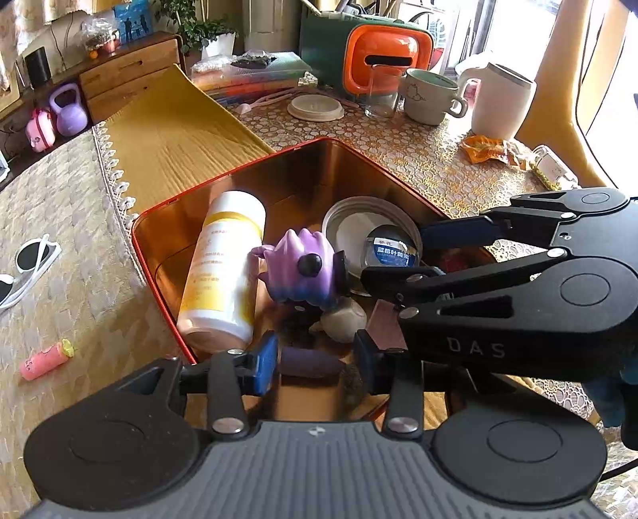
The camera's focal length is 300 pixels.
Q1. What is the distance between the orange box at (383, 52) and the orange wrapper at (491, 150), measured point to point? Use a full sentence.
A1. Between the orange box at (383, 52) and the orange wrapper at (491, 150), the distance is 22.3 centimeters.

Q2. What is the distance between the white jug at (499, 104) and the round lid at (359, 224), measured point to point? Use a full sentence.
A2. Between the white jug at (499, 104) and the round lid at (359, 224), the distance is 35.6 centimeters.

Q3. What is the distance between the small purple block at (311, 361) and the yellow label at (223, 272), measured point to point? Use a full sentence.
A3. Between the small purple block at (311, 361) and the yellow label at (223, 272), the distance is 7.4 centimeters.

